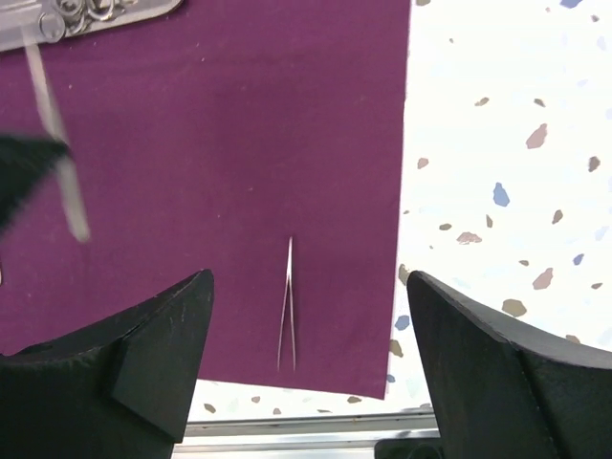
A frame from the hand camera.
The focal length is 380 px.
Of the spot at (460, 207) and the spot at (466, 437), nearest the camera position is the spot at (466, 437).
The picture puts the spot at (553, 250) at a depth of 31.2 cm.
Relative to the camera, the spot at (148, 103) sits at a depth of 33.2 cm.
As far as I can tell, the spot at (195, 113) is 32.9 cm from the camera.
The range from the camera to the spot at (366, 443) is 36.5 cm.
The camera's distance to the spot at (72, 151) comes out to 34.9 cm.
